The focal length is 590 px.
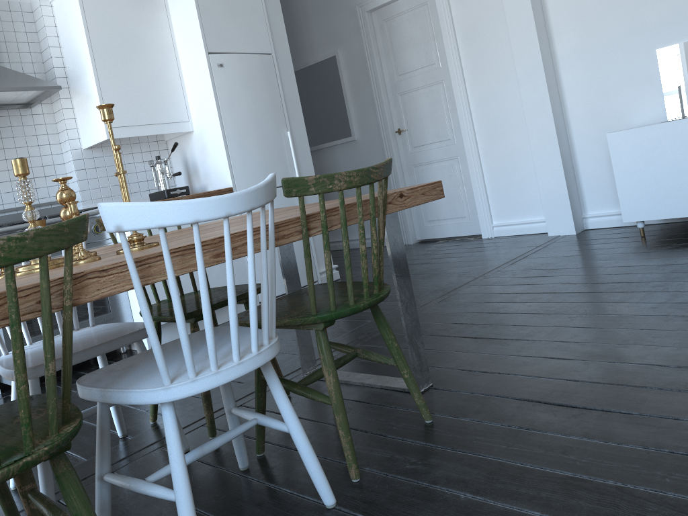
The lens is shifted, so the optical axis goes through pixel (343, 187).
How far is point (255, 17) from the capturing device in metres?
4.39

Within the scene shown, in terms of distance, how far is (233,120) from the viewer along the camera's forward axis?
411 cm

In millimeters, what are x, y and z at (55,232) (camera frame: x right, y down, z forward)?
(-516, 81, 1058)

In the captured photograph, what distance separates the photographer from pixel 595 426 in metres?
1.61

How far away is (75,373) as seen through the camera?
3358mm

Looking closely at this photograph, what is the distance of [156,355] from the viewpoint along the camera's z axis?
48.3 inches

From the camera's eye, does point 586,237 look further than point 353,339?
Yes

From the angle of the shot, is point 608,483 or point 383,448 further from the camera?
point 383,448

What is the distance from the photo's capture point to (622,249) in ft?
12.2

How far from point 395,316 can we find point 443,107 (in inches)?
111

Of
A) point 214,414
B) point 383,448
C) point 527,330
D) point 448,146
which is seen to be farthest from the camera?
point 448,146

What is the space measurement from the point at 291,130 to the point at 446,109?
5.46ft

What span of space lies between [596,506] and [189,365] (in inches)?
36.2

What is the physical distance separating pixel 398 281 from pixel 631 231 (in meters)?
2.89

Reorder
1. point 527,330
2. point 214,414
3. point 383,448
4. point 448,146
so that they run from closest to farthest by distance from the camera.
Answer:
1. point 383,448
2. point 214,414
3. point 527,330
4. point 448,146

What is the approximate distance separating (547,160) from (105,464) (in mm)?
3985

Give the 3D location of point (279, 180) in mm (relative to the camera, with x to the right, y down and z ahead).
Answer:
(-469, -52, 4322)

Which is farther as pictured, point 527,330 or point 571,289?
point 571,289

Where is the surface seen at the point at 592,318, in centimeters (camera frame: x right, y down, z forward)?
(106, 55, 251)

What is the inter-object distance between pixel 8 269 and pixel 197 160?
3356 mm

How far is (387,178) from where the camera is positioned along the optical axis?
71.3 inches

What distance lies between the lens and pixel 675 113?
413cm

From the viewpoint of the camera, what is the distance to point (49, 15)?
4000 millimetres
